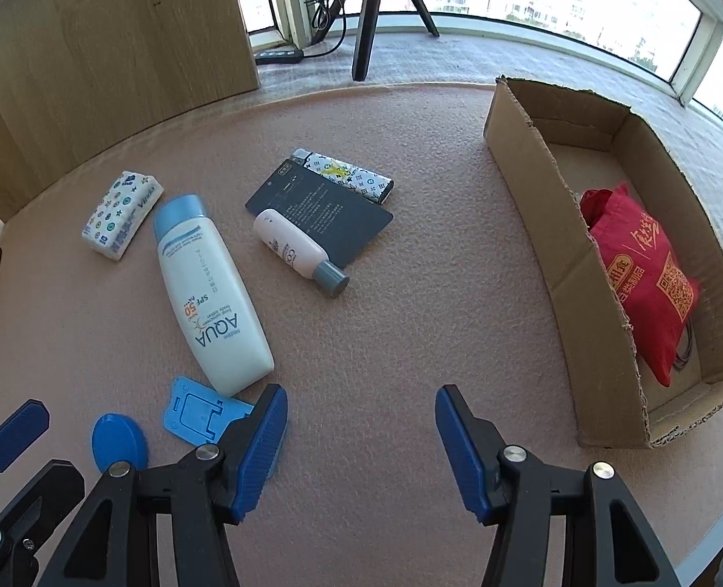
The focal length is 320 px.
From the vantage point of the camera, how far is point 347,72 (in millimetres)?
296

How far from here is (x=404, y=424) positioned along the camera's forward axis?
0.158 meters

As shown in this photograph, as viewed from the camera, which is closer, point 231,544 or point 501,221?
point 231,544

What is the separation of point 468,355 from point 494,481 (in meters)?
0.113

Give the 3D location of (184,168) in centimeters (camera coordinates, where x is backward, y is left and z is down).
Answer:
(-24.5, 16.3, -11.8)

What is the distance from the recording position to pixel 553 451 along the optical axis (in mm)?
144

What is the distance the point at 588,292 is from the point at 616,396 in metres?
0.056

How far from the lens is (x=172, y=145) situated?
264 mm

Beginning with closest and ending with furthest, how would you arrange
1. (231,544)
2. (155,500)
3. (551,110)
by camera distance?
(155,500), (231,544), (551,110)

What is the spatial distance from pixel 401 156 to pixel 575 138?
0.176m

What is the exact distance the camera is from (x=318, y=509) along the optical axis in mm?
141

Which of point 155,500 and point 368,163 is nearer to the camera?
point 155,500

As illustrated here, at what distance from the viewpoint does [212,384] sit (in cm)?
15.5

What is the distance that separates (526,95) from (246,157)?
0.784 ft

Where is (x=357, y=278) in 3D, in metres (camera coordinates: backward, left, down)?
(-0.192, 0.003, -0.009)

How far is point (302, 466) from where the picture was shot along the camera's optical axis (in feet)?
0.494

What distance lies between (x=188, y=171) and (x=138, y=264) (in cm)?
9.7

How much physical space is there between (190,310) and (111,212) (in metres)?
0.139

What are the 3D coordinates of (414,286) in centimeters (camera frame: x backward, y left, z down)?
(-18.8, -3.2, -0.4)

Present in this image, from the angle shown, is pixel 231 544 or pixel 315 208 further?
pixel 315 208

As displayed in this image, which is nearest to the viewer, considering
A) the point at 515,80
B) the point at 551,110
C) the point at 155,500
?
the point at 155,500

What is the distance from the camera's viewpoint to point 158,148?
0.267m

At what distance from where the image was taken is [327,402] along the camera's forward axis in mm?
164
